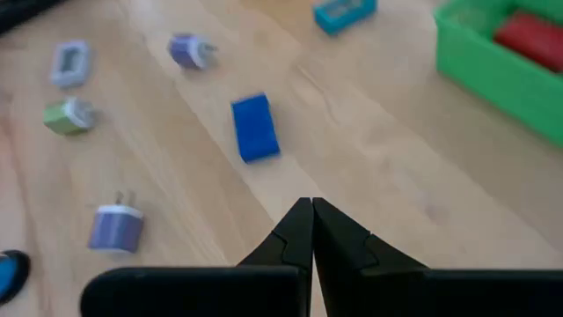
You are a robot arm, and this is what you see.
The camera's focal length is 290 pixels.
Q: Seen from the camera, which direction should I sweep my arm to get from the red block located at (x=529, y=34) over to the blue block located at (x=259, y=146): left or right?
A: left
Q: Would pushing the blue block located at (x=259, y=146) to the right, as seen from the camera, move it toward the red block located at (x=529, y=34)?
A: yes
Q: If the items were listed from top to bottom as they appear in the image, would the red block located at (x=529, y=34) come before the blue block located at (x=259, y=146)?
A: yes
